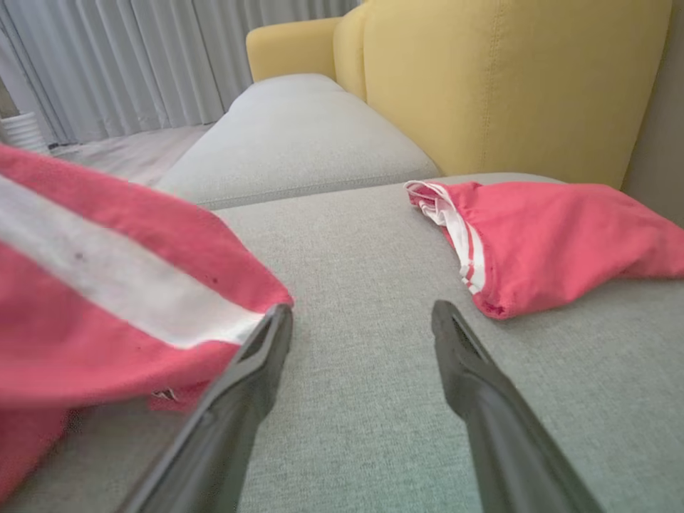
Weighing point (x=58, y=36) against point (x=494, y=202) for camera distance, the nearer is point (x=494, y=202).
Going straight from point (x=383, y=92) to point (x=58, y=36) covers 11.4 ft.
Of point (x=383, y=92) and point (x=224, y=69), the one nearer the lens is point (x=383, y=92).
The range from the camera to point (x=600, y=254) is 0.8 ft.
